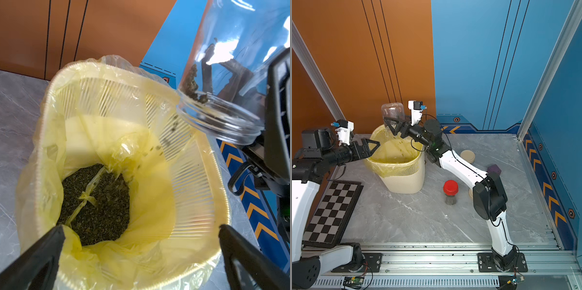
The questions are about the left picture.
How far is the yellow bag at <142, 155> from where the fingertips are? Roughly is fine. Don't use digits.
Thirty centimetres.
